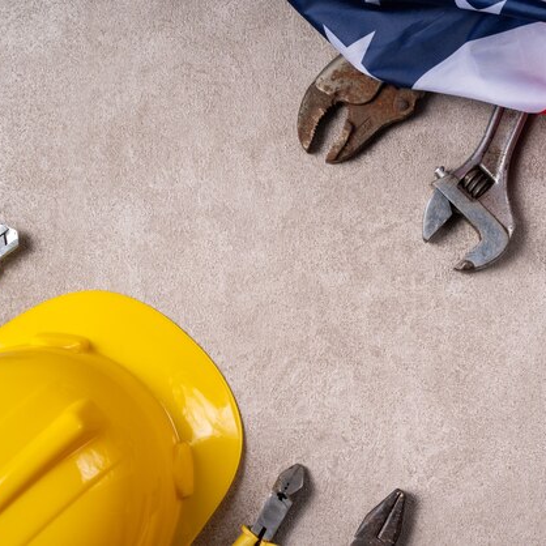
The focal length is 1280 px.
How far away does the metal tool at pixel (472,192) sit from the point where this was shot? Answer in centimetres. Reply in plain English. The estimated depth of the metal tool at pixel (472,192) from the camera is 107.3 centimetres.
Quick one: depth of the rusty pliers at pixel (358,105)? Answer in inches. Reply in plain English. Relative to the camera, the rusty pliers at pixel (358,105) sits at a depth of 42.6 inches.
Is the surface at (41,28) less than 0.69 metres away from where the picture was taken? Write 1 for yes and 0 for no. 0
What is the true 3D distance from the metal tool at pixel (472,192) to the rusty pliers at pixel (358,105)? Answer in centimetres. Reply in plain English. Between the metal tool at pixel (472,192) and the rusty pliers at pixel (358,105), the distance is 12.1 centimetres.
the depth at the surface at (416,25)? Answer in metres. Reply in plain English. The camera sees the surface at (416,25) at a depth of 1.041 metres.
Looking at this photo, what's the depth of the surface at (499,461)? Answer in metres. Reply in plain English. Measured from the camera, the surface at (499,461) is 1.077 metres away.
